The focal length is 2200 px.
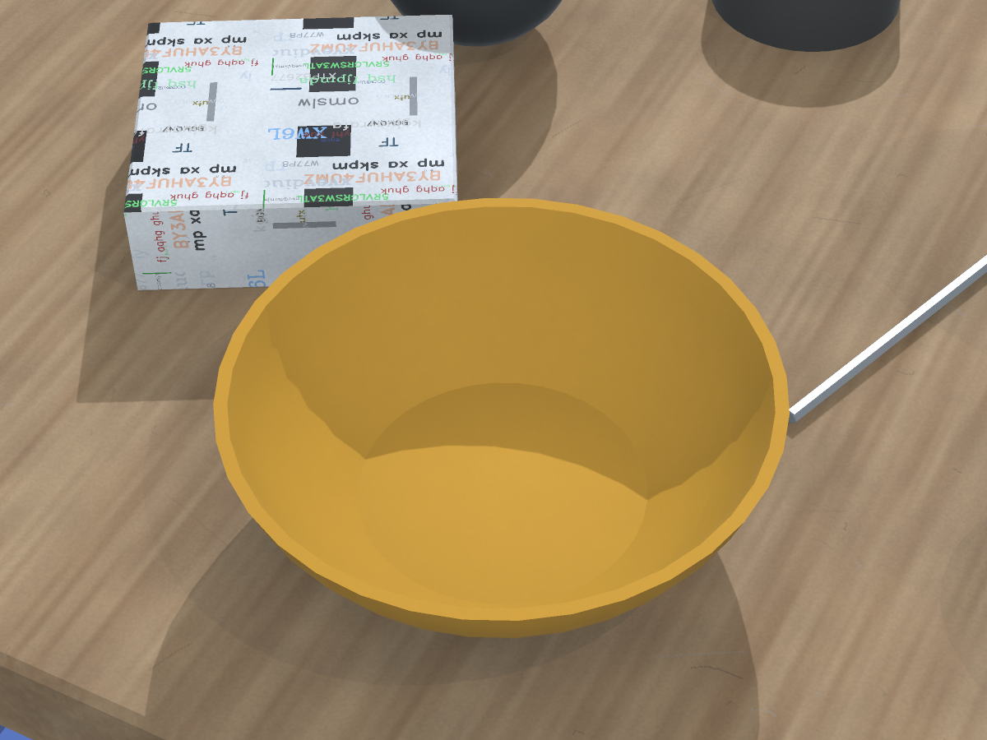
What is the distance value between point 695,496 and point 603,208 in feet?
0.359

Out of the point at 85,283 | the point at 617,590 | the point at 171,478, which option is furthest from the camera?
the point at 85,283

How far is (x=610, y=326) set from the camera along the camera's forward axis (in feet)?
1.692

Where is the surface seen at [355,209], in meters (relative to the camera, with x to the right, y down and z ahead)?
(-0.033, -0.039, 0.530)

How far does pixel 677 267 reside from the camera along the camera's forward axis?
0.504 meters

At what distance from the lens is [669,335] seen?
508 mm

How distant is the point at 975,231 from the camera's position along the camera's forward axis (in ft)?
1.836

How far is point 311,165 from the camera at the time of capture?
0.538 meters

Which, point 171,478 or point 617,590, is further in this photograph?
point 171,478

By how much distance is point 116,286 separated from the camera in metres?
0.550

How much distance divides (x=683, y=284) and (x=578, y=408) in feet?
0.126

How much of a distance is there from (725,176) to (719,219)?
17 mm

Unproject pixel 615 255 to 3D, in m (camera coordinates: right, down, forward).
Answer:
(0.028, -0.027, 0.513)

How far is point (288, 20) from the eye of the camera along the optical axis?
1.897ft

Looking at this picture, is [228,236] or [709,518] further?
[228,236]

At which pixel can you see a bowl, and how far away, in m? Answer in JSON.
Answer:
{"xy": [501, 415], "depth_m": 0.513}

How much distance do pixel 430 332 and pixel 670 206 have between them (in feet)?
0.276

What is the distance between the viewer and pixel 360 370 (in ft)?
1.678
